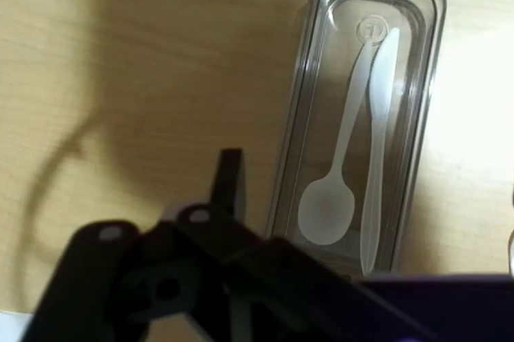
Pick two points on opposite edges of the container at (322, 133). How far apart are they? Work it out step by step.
Real size ~ 9.4 cm
Edges: (290, 103), (425, 127)
Size in the image = sqrt((425 - 290)**2 + (127 - 103)**2) = 137 px
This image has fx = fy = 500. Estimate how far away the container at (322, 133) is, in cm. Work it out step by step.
Depth = focal length * real size / size in the image = 500 * 9.4 / 137 = 34.3 cm
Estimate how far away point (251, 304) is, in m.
0.093
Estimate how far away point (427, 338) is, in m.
0.072
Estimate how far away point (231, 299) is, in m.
0.097
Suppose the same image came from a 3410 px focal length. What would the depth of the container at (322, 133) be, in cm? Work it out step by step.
Depth = focal length * real size / size in the image = 3410 * 9.4 / 137 = 234.0 cm
